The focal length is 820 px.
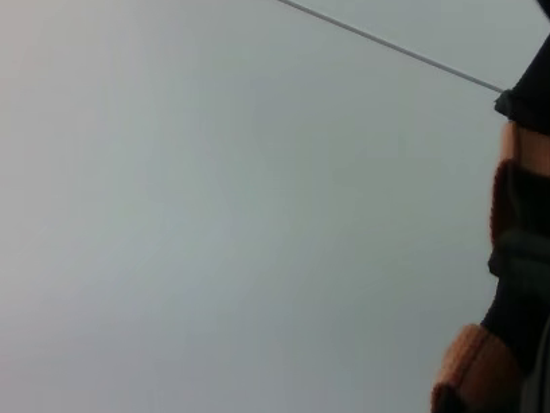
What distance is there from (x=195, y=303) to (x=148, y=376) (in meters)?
0.06

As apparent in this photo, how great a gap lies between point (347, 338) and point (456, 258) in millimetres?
94

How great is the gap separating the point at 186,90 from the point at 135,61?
0.05 m

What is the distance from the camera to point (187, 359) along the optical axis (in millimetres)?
543

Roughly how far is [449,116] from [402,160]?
5.1 centimetres

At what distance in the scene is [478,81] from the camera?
0.62 meters

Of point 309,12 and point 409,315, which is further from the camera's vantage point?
point 309,12

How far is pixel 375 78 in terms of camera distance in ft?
2.04

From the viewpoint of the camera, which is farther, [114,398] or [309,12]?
[309,12]

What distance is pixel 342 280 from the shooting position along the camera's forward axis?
560mm

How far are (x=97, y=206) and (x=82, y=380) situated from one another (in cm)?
12.4

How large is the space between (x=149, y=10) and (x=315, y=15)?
0.434 feet

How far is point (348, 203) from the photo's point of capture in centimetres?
58.3

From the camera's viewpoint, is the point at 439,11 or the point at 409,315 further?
the point at 439,11

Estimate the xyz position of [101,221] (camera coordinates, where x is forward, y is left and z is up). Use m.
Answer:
(0.585, 0.124, -0.011)

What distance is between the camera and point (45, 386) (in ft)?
1.77

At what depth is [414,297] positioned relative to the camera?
0.55 m

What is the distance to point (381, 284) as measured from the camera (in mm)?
558

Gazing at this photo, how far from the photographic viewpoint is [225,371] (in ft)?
1.77

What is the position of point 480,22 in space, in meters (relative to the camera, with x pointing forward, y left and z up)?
(0.640, -0.159, 0.143)

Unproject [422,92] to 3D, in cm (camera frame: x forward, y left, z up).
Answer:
(61.8, -11.1, 8.6)
